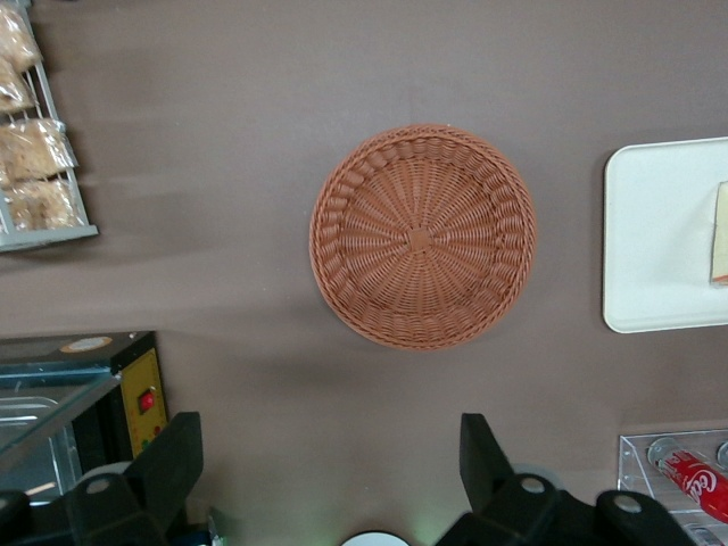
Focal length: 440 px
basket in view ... Yes.
